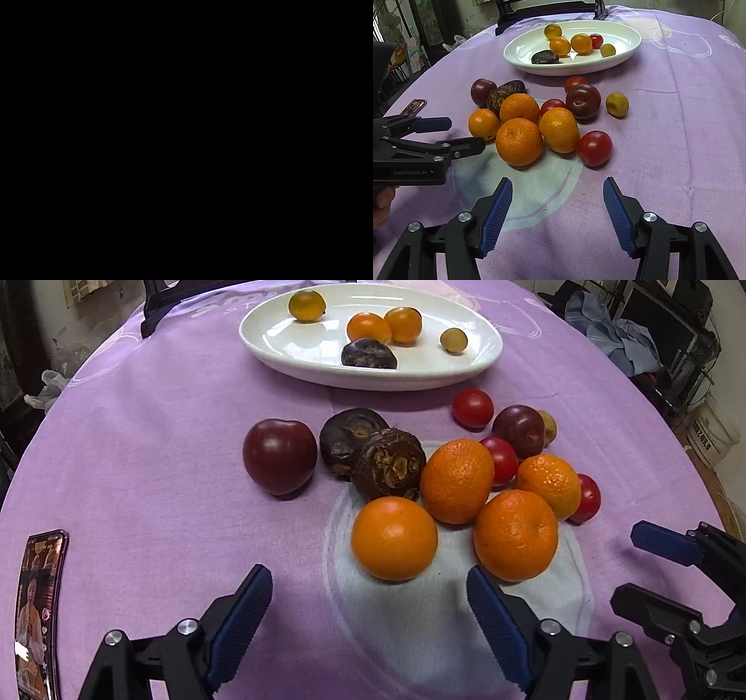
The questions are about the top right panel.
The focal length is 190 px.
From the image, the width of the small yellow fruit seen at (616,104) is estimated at one inch.
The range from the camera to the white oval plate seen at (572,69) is nine inches.
